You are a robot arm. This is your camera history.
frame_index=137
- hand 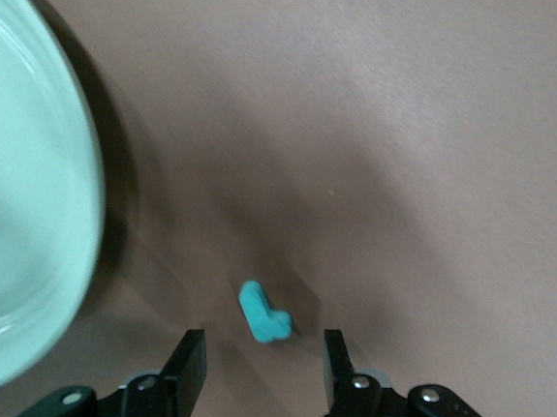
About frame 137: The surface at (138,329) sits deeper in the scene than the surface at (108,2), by 33 millimetres.
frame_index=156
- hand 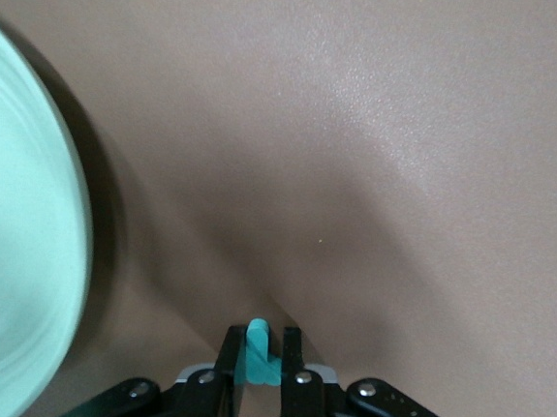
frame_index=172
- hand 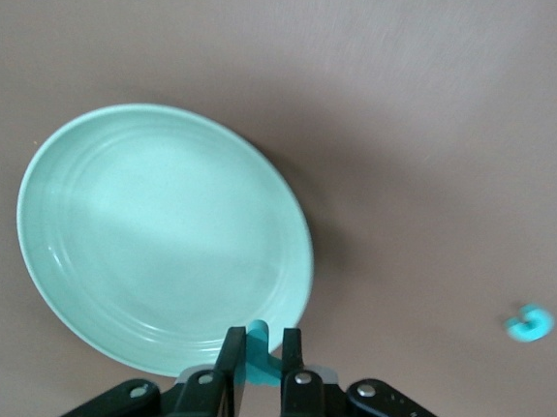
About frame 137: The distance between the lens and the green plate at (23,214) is 159 millimetres.
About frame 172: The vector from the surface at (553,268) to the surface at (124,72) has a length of 303 millimetres.
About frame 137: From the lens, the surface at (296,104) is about 142 millimetres away.
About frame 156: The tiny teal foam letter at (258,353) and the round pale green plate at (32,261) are 100 millimetres apart.
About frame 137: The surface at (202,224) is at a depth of 158 millimetres.
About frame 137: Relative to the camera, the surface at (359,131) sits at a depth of 142 millimetres.
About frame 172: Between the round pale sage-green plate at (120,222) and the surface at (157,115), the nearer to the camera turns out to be the surface at (157,115).
